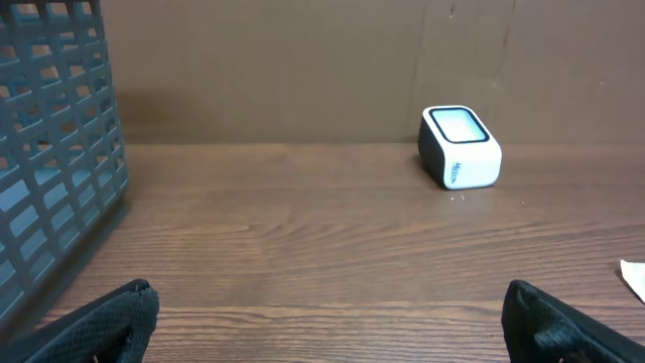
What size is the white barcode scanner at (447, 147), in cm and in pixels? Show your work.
Real size ≈ 11.9 cm
Edges: (418, 147), (500, 147)
Size in pixels = 500 - 418 = 82 px
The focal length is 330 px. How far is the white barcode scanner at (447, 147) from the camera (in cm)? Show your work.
Distance from the camera = focal length · real size / size in pixels = 330 · 11.9 / 82 = 47.9 cm
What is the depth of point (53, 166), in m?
0.285
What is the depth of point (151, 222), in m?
0.411
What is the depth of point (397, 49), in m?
0.557
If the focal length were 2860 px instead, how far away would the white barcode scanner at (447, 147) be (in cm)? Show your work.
Distance from the camera = focal length · real size / size in pixels = 2860 · 11.9 / 82 = 415.0 cm
